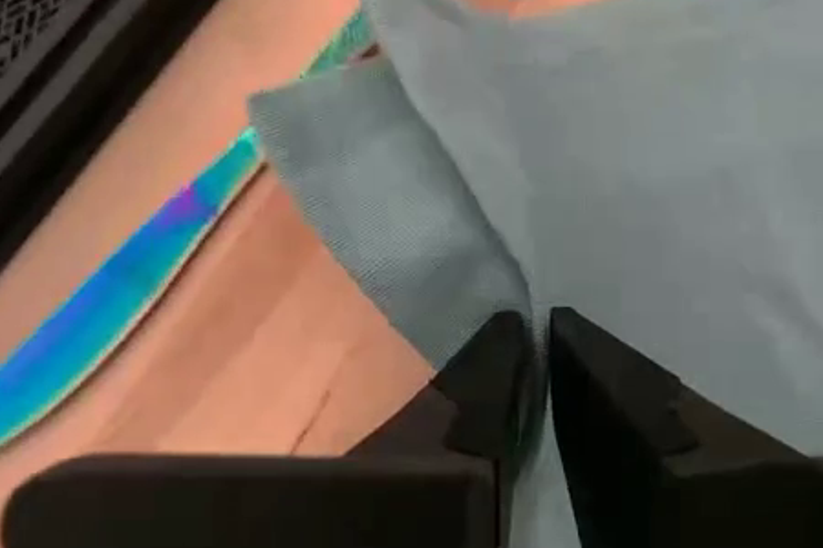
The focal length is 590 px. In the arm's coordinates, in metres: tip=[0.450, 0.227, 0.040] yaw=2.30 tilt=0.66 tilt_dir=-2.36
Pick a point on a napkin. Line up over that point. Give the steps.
Napkin: pixel (480, 276)
Where the gripper would land: (530, 362)
Gap right in the image: about -0.012 m
Gap up in the image: about 0.020 m
Image right, in the arm's axes = (cos(yaw), sin(yaw)) = (cos(2.30), sin(2.30)) = (-0.666, 0.746)
Image up, in the arm's axes = (-sin(yaw), cos(yaw)) = (-0.746, -0.666)
Move = gap right * image right + gap up * image up = -0.012 * (-0.666, 0.746) + 0.020 * (-0.746, -0.666) = (-0.007, -0.022) m
New position = tip + move = (0.450, 0.227) + (-0.007, -0.022) = (0.443, 0.205) m
Distance to move = sqrt((-0.007)^2 + (-0.022)^2) = 0.023 m
Lined up before moving (within 0.02 m)? 0.023 >= 0.02, so no
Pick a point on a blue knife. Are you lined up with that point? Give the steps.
Blue knife: pixel (147, 269)
Where the gripper would land: (530, 362)
Gap right in the image: about -0.101 m
Gap up in the image: about 0.026 m
Image right, in the arm's axes = (cos(yaw), sin(yaw)) = (cos(2.30), sin(2.30)) = (-0.666, 0.746)
Image up, in the arm's axes = (-sin(yaw), cos(yaw)) = (-0.746, -0.666)
Move = gap right * image right + gap up * image up = -0.101 * (-0.666, 0.746) + 0.026 * (-0.746, -0.666) = (0.048, -0.093) m
New position = tip + move = (0.450, 0.227) + (0.048, -0.093) = (0.498, 0.134) m
Distance to move = sqrt(0.048^2 + (-0.093)^2) = 0.105 m
Lined up (within 0.02 m)? 0.105 >= 0.02, so no
